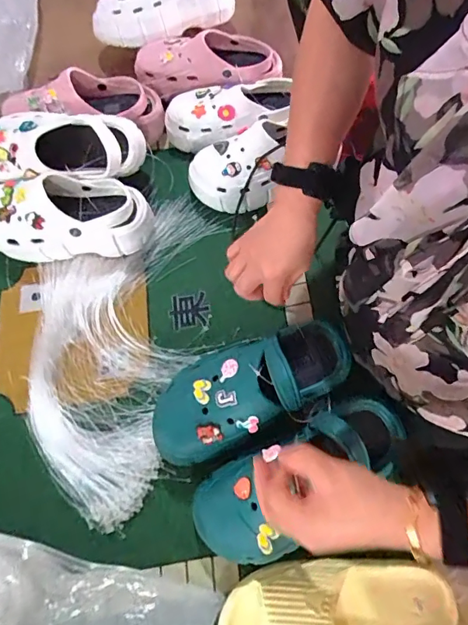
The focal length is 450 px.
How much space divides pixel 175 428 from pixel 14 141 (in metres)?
0.45

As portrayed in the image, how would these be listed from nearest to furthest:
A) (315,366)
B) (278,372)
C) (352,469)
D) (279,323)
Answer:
(352,469), (278,372), (315,366), (279,323)

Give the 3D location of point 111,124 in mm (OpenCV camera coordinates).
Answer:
(-182, -283, 655)

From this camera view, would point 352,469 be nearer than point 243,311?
Yes

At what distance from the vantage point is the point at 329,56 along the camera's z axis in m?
0.40

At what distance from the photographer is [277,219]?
0.48m

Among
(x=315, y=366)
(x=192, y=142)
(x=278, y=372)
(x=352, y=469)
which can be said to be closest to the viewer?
(x=352, y=469)

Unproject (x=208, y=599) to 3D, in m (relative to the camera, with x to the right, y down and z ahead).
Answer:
(-0.027, 0.326, 0.578)

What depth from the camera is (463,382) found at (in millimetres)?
429

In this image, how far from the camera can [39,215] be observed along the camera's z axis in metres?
0.63

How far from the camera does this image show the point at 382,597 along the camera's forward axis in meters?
0.56

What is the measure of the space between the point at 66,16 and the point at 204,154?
48.8 centimetres

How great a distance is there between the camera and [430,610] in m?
0.55

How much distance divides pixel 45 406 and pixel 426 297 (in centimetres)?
51.2

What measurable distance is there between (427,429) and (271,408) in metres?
0.20

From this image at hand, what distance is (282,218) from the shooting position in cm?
47.7

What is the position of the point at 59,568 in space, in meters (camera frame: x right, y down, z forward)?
(-0.184, 0.267, 0.537)

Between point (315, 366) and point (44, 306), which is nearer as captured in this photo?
point (315, 366)

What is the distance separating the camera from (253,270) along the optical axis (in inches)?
20.14

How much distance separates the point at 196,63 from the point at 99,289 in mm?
413

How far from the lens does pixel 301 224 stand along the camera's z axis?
47.7 centimetres

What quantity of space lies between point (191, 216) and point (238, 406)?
0.33 m

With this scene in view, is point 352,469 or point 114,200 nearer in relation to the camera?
point 352,469
